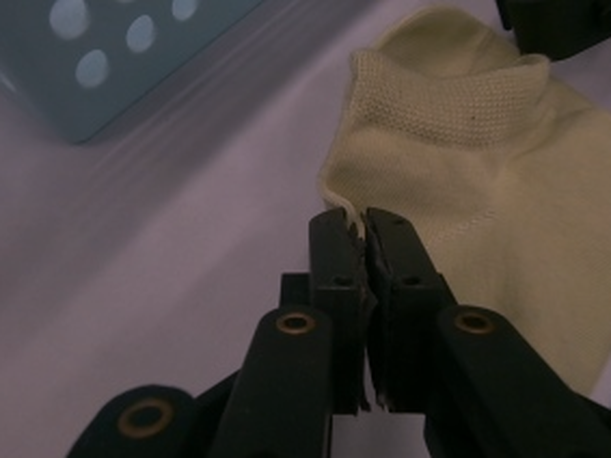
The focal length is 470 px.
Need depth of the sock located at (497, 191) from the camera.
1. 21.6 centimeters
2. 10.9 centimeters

2

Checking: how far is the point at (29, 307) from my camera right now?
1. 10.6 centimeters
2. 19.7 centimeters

1

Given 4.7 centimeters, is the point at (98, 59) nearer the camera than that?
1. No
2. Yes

1

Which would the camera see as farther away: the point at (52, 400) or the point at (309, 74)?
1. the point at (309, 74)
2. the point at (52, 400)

1

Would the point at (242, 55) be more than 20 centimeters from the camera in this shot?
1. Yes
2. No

2

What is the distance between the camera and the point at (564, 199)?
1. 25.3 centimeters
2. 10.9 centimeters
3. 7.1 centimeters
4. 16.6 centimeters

2

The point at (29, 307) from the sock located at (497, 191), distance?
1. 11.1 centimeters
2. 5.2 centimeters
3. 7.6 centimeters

1

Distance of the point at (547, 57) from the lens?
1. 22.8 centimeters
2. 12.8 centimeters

2

